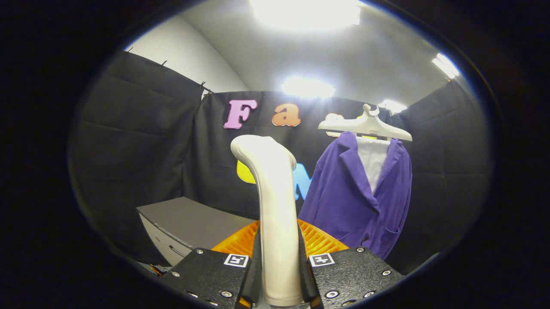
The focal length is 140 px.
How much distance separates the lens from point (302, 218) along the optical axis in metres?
0.417

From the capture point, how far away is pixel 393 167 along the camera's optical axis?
0.317 metres

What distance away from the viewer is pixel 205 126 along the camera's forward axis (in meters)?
1.052

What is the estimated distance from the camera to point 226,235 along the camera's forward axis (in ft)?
1.205

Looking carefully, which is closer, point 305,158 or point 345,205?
point 345,205

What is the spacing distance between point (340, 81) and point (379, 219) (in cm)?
251.3

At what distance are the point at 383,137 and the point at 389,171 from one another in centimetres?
16.1

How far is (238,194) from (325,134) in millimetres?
823

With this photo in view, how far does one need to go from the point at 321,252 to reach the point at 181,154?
1.251m

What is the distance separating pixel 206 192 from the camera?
99.0 cm

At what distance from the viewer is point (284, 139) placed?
1.035 m

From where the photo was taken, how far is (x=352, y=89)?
2054 millimetres

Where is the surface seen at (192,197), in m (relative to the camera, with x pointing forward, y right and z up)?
(0.984, -0.726, -0.357)

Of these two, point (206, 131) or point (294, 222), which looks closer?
point (294, 222)

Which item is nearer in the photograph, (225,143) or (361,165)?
(361,165)

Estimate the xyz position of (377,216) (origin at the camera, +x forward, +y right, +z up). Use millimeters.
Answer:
(322, 307, -200)

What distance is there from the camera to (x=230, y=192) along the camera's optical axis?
986 mm

